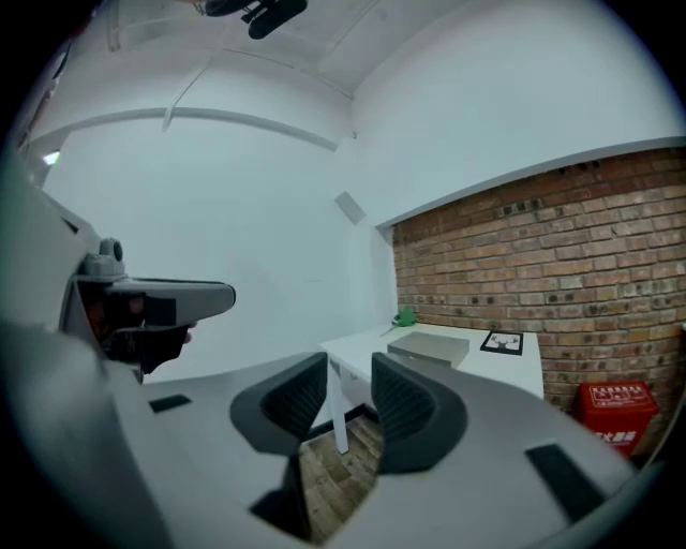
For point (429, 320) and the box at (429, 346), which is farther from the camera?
That's point (429, 320).
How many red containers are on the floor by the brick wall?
Just one
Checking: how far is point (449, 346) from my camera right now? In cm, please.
I'd say 45.6 cm.
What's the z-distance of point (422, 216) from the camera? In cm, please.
It's about 93.6 cm away.
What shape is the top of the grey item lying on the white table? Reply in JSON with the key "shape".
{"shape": "rectangular"}
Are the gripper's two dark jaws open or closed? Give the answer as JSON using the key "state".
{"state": "open"}
